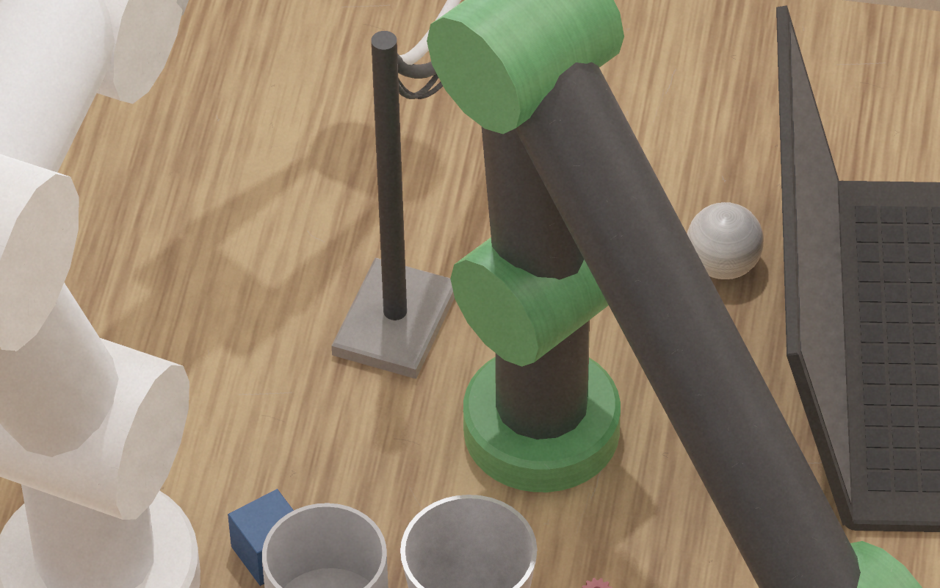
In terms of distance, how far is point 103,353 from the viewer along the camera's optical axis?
92.50 inches

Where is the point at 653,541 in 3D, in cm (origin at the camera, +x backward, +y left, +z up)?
(-260.2, -12.8, -17.3)

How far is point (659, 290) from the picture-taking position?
235.7cm

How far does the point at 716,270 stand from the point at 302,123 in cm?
35.5

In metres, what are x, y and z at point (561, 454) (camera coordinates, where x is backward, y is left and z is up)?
(-2.608, -0.064, -0.112)

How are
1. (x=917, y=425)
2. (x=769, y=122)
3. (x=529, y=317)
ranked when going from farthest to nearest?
(x=769, y=122)
(x=917, y=425)
(x=529, y=317)

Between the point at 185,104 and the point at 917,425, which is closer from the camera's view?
the point at 917,425

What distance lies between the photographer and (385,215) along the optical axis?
2.622 metres

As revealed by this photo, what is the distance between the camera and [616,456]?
265.0 centimetres

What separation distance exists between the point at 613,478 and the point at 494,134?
34.5 centimetres

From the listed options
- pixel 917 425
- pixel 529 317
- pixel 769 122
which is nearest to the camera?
pixel 529 317

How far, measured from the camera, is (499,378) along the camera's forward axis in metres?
2.598

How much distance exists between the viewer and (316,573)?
258.3 centimetres

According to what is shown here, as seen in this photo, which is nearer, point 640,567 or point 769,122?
point 640,567

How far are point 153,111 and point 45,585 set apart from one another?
47.0 cm

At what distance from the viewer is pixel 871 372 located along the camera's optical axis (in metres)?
2.679

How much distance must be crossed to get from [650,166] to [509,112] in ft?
0.340

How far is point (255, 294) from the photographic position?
2748 mm

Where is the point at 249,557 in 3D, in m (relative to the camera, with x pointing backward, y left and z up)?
(-2.573, 0.152, -0.182)

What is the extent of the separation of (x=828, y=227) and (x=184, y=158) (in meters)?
0.499

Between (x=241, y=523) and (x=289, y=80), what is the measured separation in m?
0.453

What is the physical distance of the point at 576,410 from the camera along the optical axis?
2.607 meters
